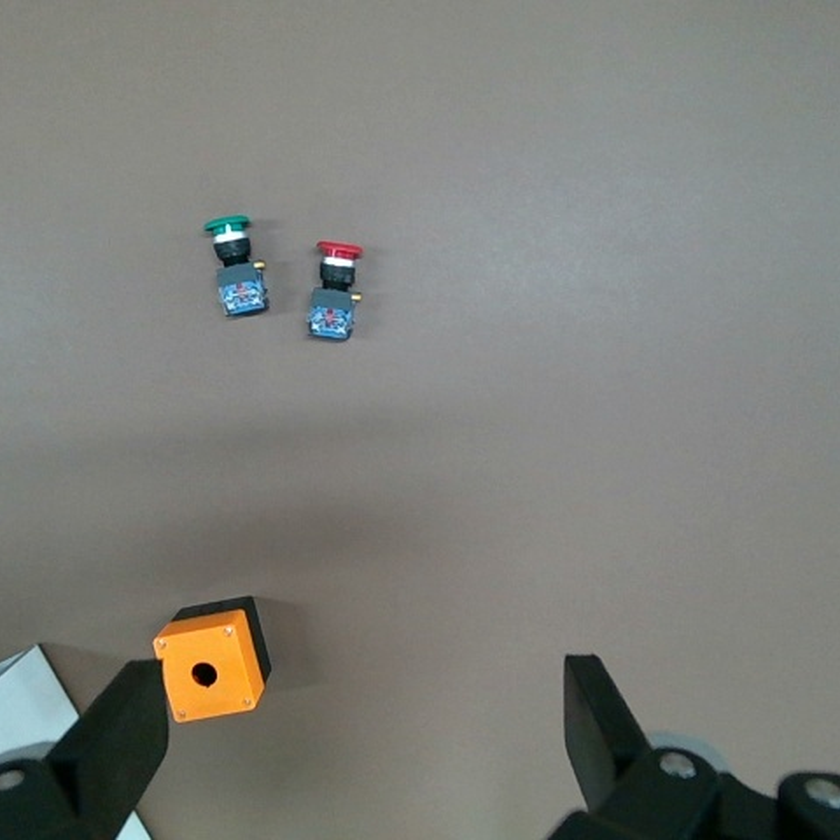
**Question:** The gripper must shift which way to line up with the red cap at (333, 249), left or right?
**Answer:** left

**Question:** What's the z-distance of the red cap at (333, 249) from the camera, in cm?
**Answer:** roughly 55 centimeters

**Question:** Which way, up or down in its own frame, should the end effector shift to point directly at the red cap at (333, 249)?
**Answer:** up

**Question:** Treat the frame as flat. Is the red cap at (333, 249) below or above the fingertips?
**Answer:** above

